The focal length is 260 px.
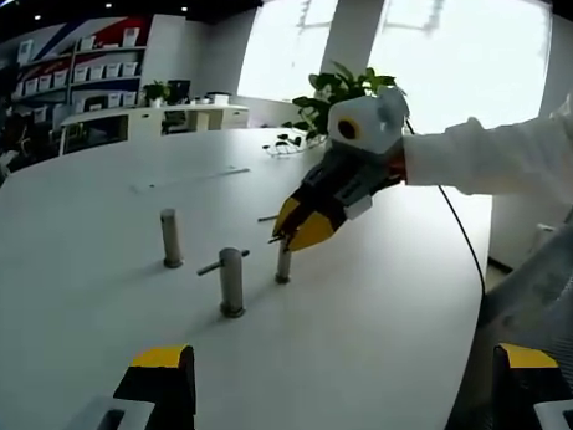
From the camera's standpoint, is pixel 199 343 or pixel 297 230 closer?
pixel 199 343

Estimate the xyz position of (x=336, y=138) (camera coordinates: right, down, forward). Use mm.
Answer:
(53, -86, 281)

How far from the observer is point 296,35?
3085 mm

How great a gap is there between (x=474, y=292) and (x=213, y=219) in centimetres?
40.9

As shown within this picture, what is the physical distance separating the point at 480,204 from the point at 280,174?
71.2cm

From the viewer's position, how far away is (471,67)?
5.458 feet

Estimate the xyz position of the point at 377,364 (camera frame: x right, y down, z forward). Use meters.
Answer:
(0.075, 0.132, 0.193)

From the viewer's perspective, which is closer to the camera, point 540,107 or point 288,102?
point 540,107

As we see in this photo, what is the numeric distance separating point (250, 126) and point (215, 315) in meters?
4.11

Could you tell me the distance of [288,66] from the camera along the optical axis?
3.28m

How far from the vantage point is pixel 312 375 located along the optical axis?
0.598 ft

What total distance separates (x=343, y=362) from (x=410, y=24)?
2.96 metres

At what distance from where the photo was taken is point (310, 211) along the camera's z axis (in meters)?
0.29

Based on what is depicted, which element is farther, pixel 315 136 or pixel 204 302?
pixel 315 136

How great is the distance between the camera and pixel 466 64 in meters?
1.69

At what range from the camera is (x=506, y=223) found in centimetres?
171.8

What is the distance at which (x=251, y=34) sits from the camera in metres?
3.69

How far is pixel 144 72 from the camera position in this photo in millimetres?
4074

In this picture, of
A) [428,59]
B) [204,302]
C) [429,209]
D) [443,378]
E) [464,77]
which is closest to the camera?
[443,378]

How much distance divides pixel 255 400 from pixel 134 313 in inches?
5.66

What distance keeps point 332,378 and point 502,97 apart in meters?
2.54

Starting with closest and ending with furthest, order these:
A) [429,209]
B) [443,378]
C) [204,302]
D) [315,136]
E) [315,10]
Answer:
[443,378] < [204,302] < [429,209] < [315,136] < [315,10]

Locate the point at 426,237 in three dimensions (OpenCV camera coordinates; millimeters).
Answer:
(258, 41, 434)
